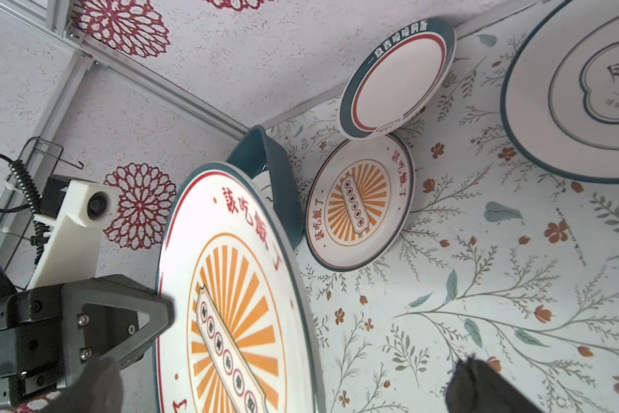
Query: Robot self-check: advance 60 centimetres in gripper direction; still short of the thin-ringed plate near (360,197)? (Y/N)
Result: N
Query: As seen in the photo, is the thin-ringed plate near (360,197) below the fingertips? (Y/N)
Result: N
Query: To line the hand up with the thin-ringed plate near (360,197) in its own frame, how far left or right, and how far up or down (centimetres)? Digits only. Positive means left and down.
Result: (-9.1, 13.1)
